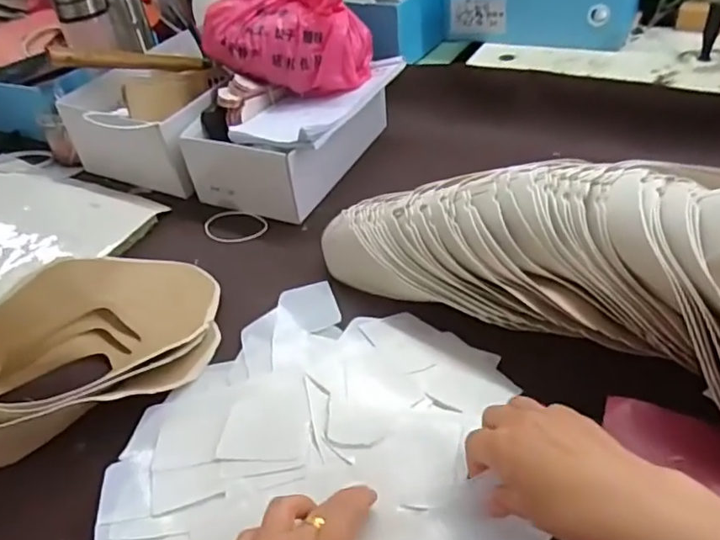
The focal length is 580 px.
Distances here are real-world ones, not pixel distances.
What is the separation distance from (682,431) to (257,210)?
470mm

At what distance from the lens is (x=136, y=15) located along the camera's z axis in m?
0.82

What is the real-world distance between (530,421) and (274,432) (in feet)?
0.65

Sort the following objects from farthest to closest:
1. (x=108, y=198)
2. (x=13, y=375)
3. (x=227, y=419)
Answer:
(x=108, y=198), (x=13, y=375), (x=227, y=419)

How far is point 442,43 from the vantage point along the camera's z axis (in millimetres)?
929

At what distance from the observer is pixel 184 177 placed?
2.307 feet

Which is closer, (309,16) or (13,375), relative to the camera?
(13,375)

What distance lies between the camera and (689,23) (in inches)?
30.31

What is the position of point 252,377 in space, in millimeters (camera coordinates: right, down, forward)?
(-91, 91, 487)

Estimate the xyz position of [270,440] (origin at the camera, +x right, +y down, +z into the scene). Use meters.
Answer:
(-0.069, 0.130, 0.441)

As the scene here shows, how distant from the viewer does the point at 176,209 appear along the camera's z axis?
707 mm

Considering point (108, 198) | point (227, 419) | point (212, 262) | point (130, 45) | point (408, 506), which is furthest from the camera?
point (130, 45)

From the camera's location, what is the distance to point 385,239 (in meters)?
0.52

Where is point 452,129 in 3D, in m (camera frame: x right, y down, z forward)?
(0.134, -0.204, 0.833)

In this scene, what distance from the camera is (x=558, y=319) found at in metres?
0.45

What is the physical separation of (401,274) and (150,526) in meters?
0.27

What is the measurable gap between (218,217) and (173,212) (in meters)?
0.06

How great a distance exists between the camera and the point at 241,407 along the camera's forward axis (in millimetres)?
463

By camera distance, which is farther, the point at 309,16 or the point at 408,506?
the point at 309,16

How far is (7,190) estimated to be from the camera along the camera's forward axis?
2.453 ft

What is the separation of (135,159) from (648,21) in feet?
2.43

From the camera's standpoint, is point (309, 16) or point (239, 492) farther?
point (309, 16)

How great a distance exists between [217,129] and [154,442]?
401mm
